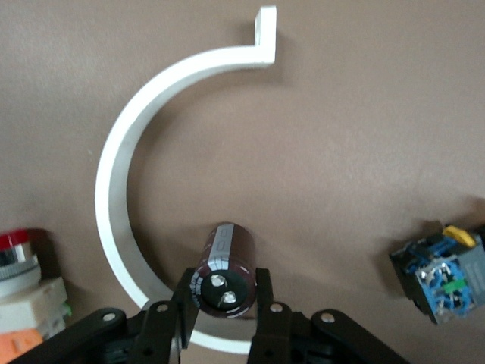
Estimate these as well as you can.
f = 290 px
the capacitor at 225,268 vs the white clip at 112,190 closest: The capacitor
